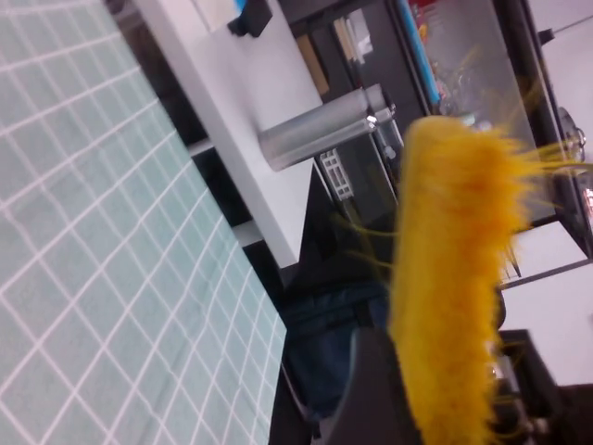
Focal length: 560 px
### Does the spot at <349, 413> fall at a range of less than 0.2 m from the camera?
Yes

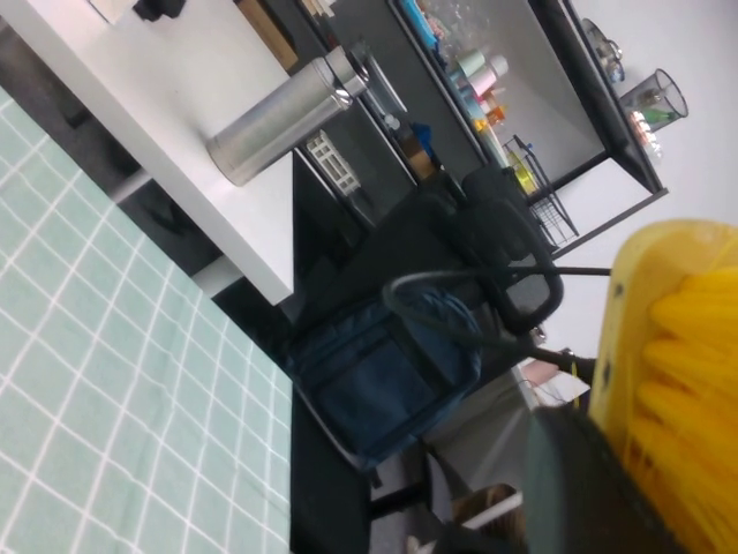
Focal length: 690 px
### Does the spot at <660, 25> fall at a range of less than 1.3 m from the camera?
No

